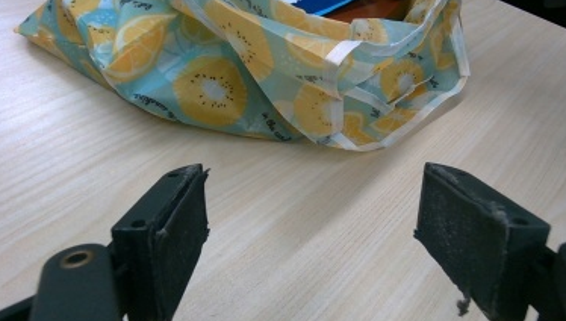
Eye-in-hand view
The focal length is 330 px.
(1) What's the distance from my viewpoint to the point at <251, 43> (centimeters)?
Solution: Maybe 16.2 cm.
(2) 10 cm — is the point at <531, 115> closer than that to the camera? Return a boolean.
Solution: False
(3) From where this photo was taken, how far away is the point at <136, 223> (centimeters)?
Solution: Roughly 6.9 cm from the viewpoint.
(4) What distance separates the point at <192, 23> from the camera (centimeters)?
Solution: I'd say 20.4 cm.
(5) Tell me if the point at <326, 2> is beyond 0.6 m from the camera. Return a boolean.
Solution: False
